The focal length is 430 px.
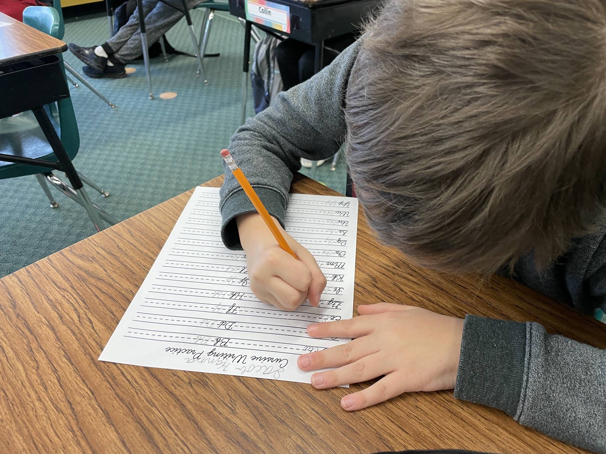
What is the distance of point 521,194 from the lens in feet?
1.08

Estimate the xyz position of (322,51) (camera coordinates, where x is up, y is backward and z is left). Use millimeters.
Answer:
(576, -1397, -63)

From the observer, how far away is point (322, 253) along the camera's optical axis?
0.58m

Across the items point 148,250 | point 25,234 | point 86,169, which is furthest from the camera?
point 86,169

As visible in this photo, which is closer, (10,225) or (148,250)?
(148,250)

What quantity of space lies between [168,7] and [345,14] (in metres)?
1.86

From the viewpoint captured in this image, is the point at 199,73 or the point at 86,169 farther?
the point at 199,73

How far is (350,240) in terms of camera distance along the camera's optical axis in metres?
0.60

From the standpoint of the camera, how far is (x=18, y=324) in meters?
0.47

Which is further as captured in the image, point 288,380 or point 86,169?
point 86,169

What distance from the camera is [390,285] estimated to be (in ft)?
1.74

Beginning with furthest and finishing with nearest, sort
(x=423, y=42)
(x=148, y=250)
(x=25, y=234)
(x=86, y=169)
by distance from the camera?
(x=86, y=169) > (x=25, y=234) > (x=148, y=250) > (x=423, y=42)

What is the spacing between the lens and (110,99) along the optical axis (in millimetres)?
2514

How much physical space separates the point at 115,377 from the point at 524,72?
45 centimetres

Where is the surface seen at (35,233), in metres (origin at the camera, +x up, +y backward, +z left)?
(-0.02, -1.55, 0.97)

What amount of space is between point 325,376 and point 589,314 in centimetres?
39

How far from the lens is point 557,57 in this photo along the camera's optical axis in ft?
1.02

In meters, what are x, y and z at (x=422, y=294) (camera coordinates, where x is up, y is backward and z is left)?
(-0.08, -0.52, -0.15)

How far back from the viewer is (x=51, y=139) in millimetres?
1047

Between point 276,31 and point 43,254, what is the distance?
3.68 feet

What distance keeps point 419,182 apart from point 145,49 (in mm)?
2490

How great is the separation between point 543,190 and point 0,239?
5.70ft

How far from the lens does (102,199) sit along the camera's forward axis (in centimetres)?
172
